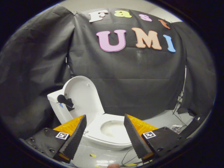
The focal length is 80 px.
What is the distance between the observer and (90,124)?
0.447 meters

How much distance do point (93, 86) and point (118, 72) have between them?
0.988 feet

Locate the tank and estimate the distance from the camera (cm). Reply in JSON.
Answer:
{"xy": [58, 105], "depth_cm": 31.9}

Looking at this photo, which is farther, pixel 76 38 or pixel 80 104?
pixel 76 38

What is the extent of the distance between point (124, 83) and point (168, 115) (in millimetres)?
1005

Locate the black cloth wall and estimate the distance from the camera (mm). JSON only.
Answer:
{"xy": [138, 88], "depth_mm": 770}

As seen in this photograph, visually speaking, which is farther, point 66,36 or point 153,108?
point 153,108

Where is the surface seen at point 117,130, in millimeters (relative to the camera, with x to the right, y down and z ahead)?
(55, 441, 516)

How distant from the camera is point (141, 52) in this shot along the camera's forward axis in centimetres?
67.5

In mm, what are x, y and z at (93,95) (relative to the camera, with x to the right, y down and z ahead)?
(-149, 108, 604)

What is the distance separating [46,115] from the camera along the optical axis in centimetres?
34.8

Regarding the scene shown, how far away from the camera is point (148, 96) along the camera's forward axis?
789 mm

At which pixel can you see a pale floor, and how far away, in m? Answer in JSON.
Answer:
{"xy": [166, 119], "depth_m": 0.807}

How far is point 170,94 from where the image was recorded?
0.789 m

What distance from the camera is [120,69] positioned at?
2.400ft

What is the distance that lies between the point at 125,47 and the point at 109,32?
257mm

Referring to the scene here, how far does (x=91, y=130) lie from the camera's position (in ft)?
1.185

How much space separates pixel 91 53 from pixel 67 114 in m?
0.666

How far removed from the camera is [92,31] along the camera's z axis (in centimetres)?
63.0

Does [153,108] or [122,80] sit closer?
[122,80]
